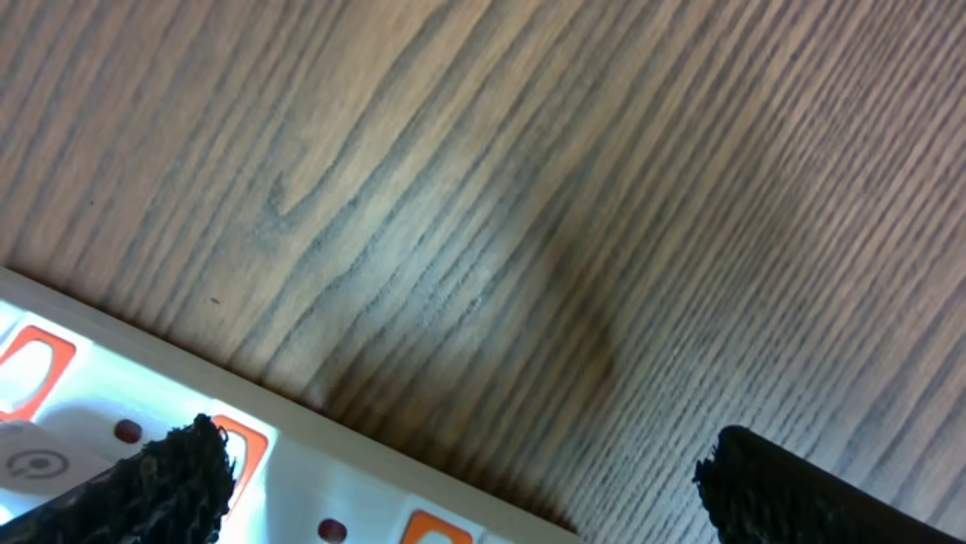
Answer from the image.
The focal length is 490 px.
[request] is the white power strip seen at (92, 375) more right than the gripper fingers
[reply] no
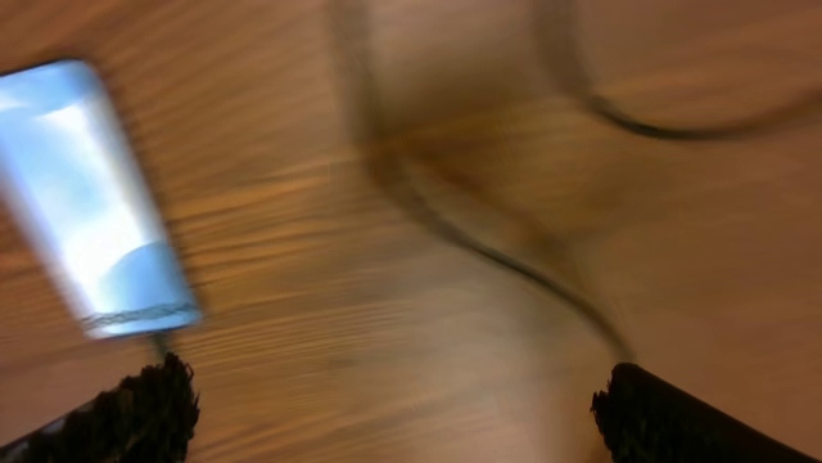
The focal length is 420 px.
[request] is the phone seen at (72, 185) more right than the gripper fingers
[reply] no
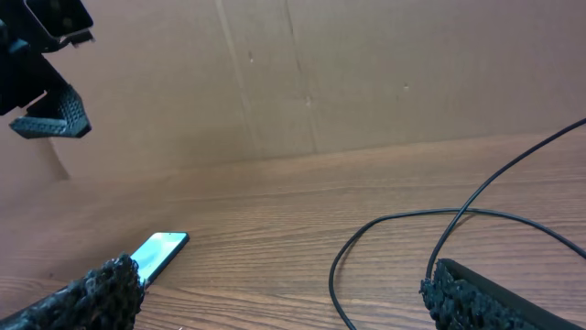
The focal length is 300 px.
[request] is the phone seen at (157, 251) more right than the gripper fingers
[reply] no
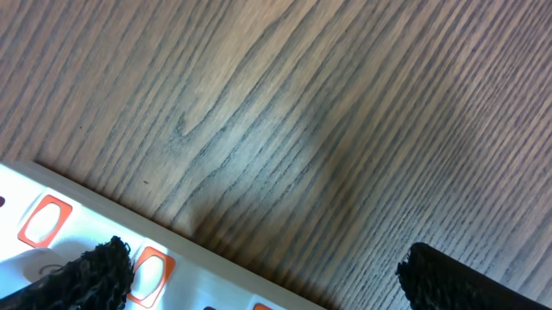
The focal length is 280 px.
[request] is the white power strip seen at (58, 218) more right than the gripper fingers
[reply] no
